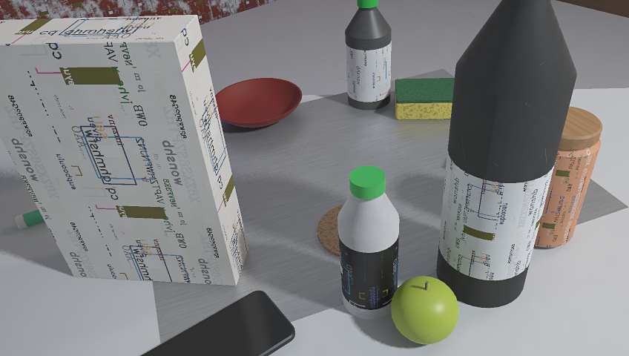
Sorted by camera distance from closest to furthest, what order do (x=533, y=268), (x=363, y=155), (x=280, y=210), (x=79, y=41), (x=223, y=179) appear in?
1. (x=79, y=41)
2. (x=223, y=179)
3. (x=533, y=268)
4. (x=280, y=210)
5. (x=363, y=155)

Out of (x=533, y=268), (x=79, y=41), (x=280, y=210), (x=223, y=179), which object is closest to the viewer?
(x=79, y=41)

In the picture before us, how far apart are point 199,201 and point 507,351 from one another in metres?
0.31

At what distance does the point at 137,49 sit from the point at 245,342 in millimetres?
277

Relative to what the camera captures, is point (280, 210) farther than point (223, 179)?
Yes

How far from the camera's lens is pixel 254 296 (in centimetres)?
52.9

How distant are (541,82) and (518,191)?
95 mm

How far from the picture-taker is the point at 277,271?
0.56 metres

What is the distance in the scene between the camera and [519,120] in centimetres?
37.6

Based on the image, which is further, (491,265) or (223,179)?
(223,179)

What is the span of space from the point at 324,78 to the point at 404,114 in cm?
181.6

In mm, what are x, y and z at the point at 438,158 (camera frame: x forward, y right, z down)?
(706, 169, -27)

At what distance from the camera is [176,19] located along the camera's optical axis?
1.384 ft

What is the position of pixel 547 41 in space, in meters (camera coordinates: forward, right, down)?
(0.359, 0.162, -0.095)

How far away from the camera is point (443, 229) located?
1.622ft

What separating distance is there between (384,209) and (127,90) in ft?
0.76

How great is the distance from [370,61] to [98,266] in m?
0.47

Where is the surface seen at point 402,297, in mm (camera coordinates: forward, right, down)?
(461, 78, 107)

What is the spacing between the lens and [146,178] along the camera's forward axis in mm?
474

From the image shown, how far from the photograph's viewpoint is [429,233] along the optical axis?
593 millimetres

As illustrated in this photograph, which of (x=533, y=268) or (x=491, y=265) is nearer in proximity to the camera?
(x=491, y=265)

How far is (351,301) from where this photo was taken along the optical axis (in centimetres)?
49.9

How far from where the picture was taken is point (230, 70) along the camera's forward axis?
2721 millimetres
